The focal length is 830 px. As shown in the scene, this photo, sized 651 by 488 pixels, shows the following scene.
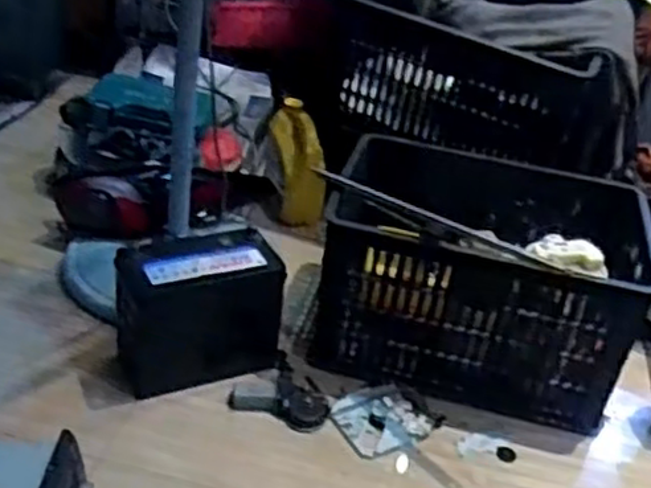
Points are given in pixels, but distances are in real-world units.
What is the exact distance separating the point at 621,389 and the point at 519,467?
35.6cm

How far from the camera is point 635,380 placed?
4.841 feet

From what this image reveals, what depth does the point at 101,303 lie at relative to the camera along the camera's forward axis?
5.053 feet

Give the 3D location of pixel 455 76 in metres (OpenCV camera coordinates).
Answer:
(0.253, -0.326, 1.620)

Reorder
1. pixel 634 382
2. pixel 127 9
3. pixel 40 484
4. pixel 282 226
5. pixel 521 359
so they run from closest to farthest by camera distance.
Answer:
1. pixel 40 484
2. pixel 521 359
3. pixel 634 382
4. pixel 282 226
5. pixel 127 9

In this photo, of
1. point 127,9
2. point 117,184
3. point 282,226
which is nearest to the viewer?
point 117,184

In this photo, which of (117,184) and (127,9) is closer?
(117,184)

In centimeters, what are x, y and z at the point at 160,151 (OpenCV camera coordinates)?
(-34.5, -19.4, 173.2)

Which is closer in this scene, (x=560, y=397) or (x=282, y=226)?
(x=560, y=397)

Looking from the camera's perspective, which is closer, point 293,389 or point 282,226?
point 293,389

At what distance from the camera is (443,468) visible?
1.219 meters

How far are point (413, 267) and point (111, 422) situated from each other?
1.692 feet

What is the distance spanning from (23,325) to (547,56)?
1044mm

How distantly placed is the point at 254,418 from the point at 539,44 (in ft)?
2.784

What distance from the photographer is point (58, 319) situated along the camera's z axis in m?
1.471

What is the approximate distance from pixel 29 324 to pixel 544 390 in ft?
2.864

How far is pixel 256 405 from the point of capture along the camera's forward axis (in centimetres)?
127.7

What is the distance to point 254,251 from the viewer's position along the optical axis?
1.319m

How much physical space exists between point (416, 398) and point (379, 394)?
2.33 inches

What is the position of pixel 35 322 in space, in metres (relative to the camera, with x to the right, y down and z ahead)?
(-0.509, 0.137, 1.442)

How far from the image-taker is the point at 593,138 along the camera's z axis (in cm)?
169.8

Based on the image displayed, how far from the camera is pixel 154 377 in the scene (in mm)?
1285

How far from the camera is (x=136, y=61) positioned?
6.957 feet
